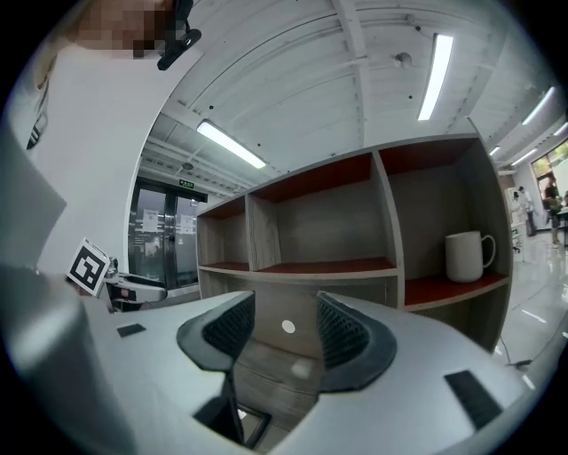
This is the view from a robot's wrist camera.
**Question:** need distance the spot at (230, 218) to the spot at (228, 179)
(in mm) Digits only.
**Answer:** 2812

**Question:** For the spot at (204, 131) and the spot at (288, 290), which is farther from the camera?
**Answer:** spot at (204, 131)

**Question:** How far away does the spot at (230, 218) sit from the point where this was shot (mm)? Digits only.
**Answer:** 573

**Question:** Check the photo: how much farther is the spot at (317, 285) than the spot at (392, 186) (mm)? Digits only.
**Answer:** 84

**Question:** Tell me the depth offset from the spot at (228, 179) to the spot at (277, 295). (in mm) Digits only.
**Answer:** -2489

